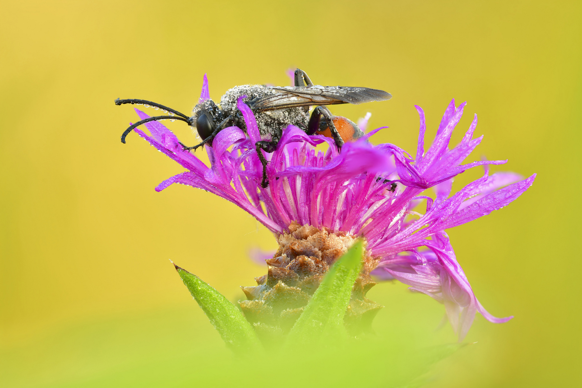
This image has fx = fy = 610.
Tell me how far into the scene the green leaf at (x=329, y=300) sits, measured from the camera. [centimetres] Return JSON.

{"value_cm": 5.9}

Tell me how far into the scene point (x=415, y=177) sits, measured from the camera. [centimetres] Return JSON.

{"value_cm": 7.0}

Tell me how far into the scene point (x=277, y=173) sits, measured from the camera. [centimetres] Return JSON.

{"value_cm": 7.3}

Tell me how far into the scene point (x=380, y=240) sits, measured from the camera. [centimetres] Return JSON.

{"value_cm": 7.6}

